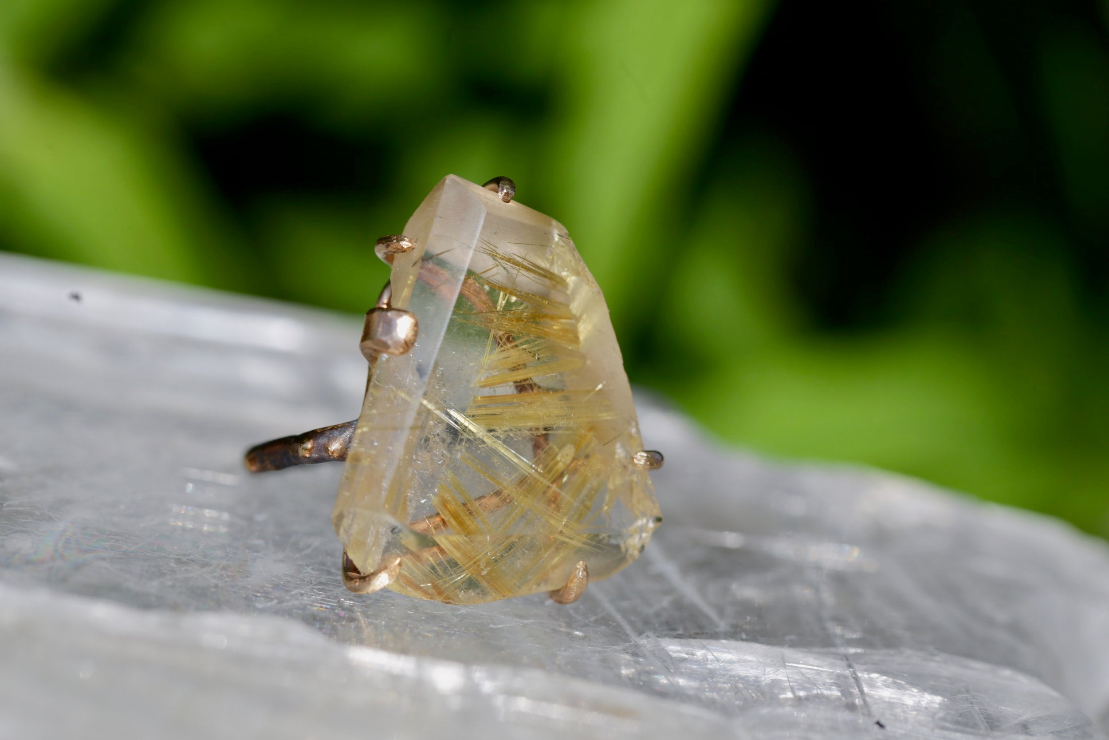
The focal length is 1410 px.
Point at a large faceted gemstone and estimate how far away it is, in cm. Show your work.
Location: (496, 415)
Edges: (493, 598), (496, 195)
Size in pixels = √((496 − 493)² + (598 − 195)²) = 403 px
True size ≈ 2.2 cm
Depth = focal length × true size ÷ size in pixels = 1410 × 2.2 ÷ 403 = 7.7 cm
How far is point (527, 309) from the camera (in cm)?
7.8
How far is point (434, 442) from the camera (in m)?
0.075
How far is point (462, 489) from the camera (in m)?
0.076
